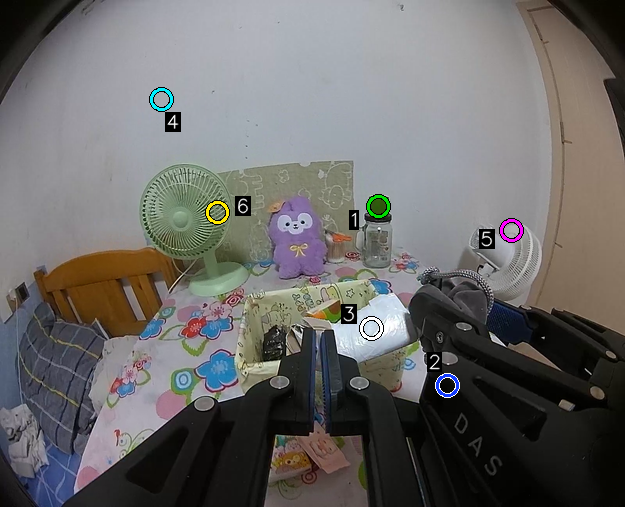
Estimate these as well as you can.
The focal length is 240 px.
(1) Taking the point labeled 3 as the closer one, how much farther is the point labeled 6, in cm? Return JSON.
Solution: {"answer_cm": 32.6}
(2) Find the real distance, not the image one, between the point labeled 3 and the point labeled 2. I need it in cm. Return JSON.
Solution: {"answer_cm": 8.3}
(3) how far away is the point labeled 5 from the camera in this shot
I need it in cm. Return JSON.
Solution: {"answer_cm": 65.3}
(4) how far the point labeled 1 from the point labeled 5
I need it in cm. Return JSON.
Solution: {"answer_cm": 56.1}
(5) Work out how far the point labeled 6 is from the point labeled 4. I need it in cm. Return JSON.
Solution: {"answer_cm": 47.9}
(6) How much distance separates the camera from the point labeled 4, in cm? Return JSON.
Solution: {"answer_cm": 47.0}
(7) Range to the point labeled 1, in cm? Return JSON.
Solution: {"answer_cm": 58.2}
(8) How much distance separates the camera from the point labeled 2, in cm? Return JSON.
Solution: {"answer_cm": 5.6}
